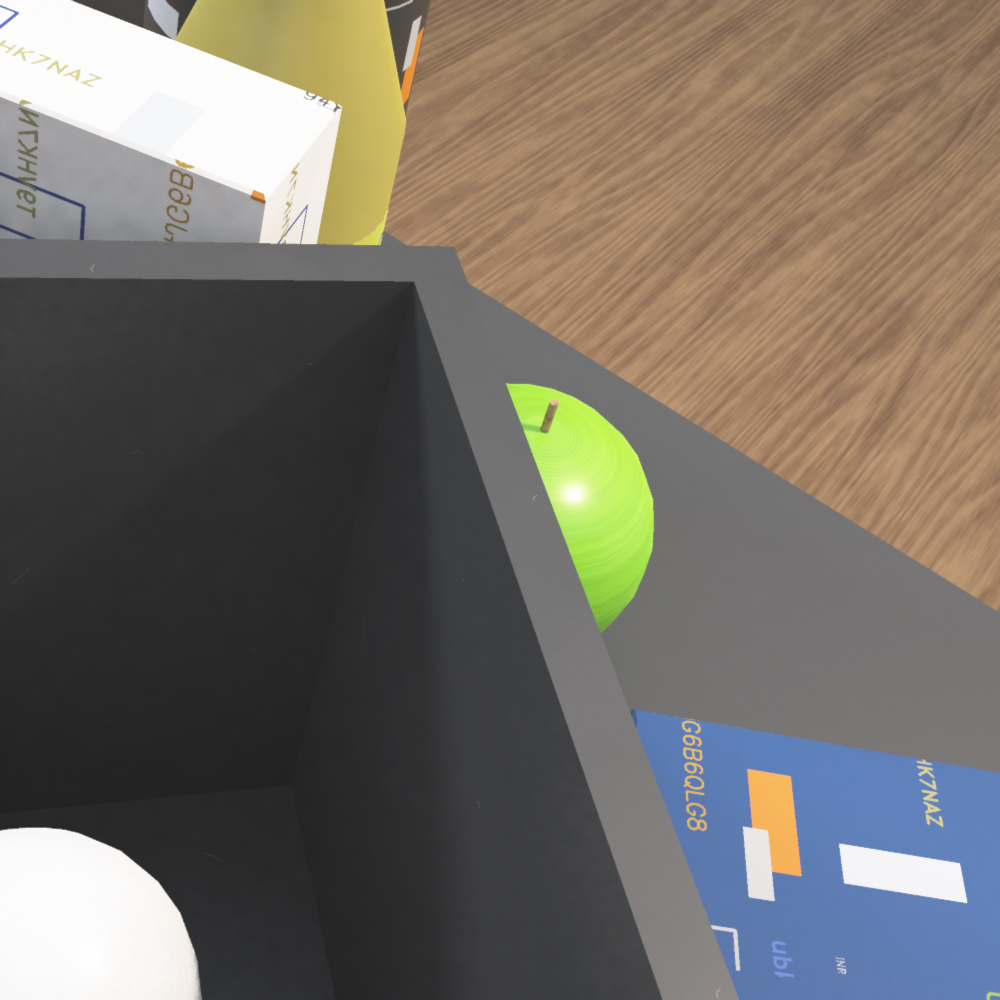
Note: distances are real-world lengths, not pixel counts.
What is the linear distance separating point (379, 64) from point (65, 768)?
0.181 metres

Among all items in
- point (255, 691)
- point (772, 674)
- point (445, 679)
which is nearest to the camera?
point (445, 679)

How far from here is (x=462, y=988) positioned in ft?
0.943

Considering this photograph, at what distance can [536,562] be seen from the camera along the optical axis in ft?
0.843

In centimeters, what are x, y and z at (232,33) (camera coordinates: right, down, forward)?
(-5.9, -10.3, 35.6)

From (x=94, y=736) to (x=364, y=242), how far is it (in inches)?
5.30

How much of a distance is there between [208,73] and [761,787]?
0.198 meters

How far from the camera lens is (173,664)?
14.39 inches

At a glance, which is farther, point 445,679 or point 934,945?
point 934,945

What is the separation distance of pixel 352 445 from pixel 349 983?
12.6 centimetres

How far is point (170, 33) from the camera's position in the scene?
0.424m

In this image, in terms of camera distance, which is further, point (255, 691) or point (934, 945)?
point (255, 691)

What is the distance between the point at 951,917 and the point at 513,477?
0.165m

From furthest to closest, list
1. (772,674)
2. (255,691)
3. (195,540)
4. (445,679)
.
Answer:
(772,674) → (255,691) → (195,540) → (445,679)

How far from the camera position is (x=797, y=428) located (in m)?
2.077

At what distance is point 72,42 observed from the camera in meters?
0.312

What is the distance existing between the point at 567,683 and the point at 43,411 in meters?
0.119

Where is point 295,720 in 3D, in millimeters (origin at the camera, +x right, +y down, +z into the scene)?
(-50, 54, 395)

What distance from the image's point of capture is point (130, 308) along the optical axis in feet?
0.940

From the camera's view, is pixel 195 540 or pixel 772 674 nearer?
pixel 195 540

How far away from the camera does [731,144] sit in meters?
2.521

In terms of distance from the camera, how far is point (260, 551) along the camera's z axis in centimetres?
34.4

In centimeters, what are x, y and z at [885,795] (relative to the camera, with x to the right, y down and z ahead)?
(9.0, 6.9, 37.9)
